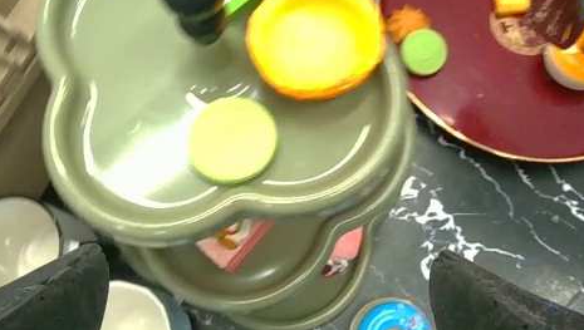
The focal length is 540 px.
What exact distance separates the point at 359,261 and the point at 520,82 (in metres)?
0.236

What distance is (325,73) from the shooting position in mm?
254

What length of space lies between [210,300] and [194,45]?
16.1cm

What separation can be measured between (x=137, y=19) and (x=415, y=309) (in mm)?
318

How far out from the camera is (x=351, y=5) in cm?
26.4

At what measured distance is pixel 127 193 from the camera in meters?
0.262

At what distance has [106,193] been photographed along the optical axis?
0.259 m

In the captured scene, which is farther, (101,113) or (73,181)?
(101,113)

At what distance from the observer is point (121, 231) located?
0.247 meters

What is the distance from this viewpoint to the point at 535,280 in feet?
1.589

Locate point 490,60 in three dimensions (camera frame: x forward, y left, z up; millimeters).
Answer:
(540, -194, 101)

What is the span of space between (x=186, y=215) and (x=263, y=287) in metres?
0.121

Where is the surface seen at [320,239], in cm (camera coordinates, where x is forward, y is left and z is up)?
(36.1, -1.9, -4.9)

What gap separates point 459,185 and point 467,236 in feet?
0.160

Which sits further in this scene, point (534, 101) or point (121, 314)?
point (534, 101)

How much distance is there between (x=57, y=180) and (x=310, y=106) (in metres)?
0.128

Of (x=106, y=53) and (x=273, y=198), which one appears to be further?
(x=106, y=53)

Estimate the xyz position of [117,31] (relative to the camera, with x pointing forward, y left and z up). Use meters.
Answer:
(0.291, 0.094, 0.071)

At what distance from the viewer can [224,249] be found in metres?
0.335

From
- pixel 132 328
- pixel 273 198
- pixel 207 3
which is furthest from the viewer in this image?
pixel 132 328

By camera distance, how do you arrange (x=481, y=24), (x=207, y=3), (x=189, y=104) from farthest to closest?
(x=481, y=24) → (x=189, y=104) → (x=207, y=3)

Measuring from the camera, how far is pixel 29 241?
43.6 centimetres

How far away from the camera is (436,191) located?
511 mm
